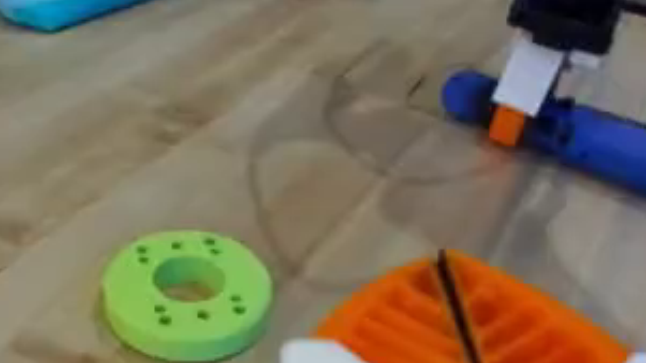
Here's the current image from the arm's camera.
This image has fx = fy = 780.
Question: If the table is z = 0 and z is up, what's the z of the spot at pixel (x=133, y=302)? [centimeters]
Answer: 1.9

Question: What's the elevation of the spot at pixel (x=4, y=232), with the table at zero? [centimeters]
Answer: 0.0

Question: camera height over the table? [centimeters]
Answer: 28.4

